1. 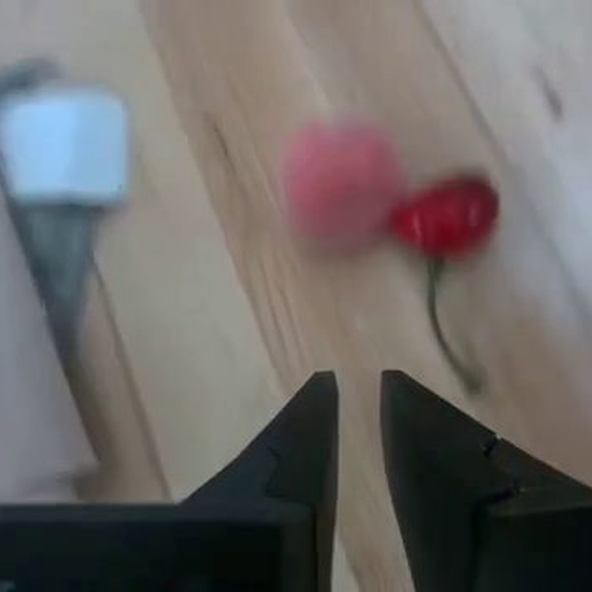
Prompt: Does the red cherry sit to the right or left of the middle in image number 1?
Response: right

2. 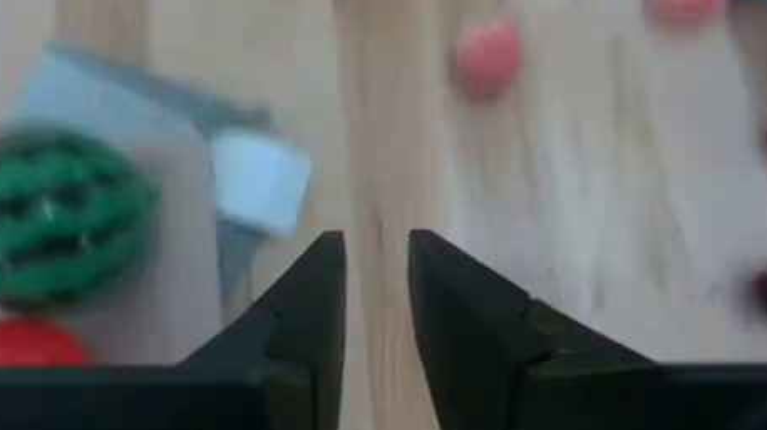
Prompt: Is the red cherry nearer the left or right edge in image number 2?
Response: left

